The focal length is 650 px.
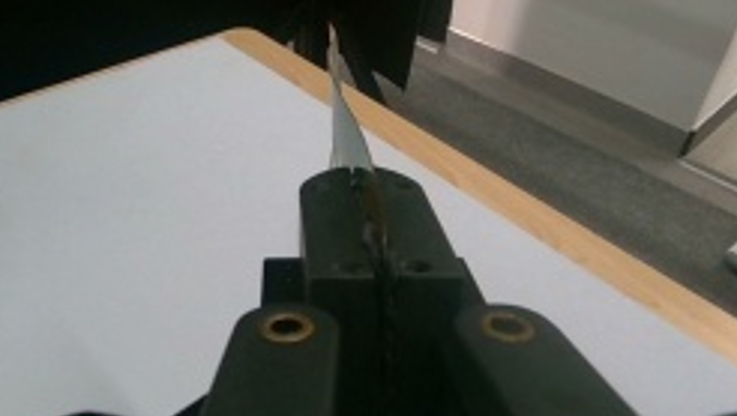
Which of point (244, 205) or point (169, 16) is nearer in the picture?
point (244, 205)

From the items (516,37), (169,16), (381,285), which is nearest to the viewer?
(381,285)

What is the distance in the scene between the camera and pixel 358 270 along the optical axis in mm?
84

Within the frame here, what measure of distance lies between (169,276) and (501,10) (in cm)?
162.7

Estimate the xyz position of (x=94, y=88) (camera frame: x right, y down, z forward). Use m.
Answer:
(-0.257, -0.112, 0.583)

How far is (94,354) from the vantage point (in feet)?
1.216

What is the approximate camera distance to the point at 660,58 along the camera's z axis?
160.9 cm

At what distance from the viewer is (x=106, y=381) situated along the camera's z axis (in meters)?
0.359

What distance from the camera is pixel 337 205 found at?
0.104 m

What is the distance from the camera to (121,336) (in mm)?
382

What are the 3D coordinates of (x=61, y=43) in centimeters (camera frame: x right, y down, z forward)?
(-61.2, -32.9, 123.0)

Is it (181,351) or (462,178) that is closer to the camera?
(181,351)

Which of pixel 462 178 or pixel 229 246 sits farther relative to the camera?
pixel 462 178

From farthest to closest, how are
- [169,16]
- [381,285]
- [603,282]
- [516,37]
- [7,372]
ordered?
[516,37]
[169,16]
[603,282]
[7,372]
[381,285]

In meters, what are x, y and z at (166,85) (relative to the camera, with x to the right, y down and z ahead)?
(-0.191, -0.116, 0.596)

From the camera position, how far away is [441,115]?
1743mm

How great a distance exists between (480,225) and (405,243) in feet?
1.324

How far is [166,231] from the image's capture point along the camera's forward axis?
0.452 metres

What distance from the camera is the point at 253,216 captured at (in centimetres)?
47.1

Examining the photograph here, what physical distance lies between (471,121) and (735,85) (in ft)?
2.158

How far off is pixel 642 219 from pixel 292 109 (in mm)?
1124

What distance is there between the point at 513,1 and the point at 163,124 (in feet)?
4.826

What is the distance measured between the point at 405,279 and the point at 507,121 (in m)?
1.713
